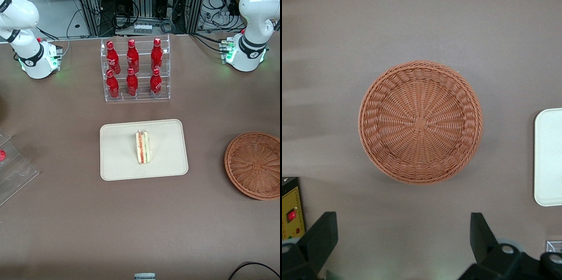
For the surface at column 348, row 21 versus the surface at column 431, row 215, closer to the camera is the surface at column 348, row 21.
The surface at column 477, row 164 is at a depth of 60.6 cm.
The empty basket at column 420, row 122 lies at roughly 57.5 cm from the camera.
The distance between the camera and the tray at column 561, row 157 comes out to 59.5 cm.
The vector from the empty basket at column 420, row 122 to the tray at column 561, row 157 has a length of 38.6 cm.
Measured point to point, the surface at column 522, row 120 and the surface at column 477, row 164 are 16.1 cm apart.
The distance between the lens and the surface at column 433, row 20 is 54.3 cm.
